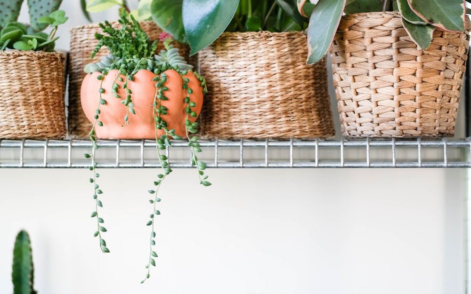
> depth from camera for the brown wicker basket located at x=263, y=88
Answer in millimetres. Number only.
635
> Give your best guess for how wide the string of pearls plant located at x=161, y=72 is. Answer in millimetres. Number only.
132
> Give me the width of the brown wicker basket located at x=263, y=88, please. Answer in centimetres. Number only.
14.6
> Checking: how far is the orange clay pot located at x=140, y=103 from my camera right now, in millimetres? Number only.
616
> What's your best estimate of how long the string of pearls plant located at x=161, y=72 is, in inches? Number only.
11.1
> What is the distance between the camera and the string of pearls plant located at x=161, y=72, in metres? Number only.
0.627
